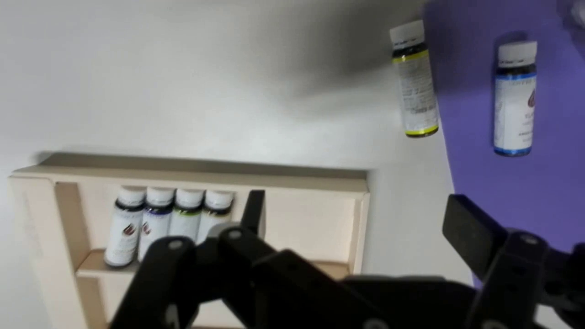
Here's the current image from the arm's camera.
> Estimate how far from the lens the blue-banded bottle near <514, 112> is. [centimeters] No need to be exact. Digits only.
23
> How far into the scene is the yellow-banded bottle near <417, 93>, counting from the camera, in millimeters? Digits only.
235
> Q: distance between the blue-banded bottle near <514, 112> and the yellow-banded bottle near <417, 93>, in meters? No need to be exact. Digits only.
0.07
